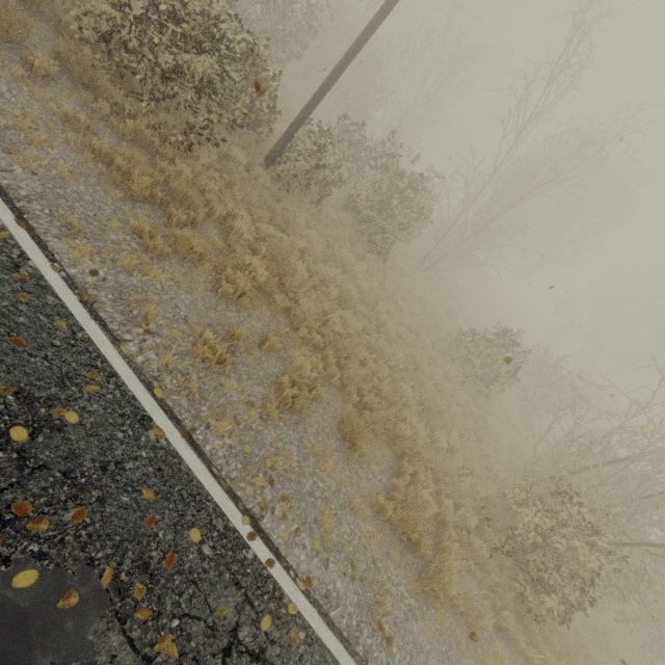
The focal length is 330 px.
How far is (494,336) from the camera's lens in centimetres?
1238

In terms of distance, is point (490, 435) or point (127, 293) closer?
point (127, 293)

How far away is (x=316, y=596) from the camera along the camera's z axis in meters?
4.39

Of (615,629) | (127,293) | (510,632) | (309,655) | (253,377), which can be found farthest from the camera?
(615,629)

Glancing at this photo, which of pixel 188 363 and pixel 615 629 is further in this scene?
pixel 615 629

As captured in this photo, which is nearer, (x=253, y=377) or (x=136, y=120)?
(x=253, y=377)

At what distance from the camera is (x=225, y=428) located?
4.66m

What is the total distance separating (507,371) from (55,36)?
15.6 m

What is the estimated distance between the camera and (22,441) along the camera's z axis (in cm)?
304

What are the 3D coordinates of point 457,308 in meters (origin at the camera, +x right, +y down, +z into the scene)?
(7.38, -1.44, 19.59)

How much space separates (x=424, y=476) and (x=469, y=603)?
2.40 meters

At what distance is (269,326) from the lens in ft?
22.3

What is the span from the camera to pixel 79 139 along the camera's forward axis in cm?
573

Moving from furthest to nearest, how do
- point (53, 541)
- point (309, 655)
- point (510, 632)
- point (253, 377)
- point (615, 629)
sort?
point (615, 629), point (510, 632), point (253, 377), point (309, 655), point (53, 541)

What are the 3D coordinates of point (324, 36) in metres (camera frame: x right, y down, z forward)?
(-0.46, -17.30, 19.45)

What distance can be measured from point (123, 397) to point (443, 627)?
6.43 metres

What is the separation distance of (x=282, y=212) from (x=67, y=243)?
5.73m

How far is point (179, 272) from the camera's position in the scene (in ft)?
19.1

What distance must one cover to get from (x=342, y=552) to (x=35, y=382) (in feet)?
15.1

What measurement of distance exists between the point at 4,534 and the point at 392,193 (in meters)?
13.3

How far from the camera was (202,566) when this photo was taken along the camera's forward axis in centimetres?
354

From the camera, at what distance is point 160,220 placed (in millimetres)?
6180

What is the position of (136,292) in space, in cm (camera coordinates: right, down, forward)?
(-295, -60, 501)
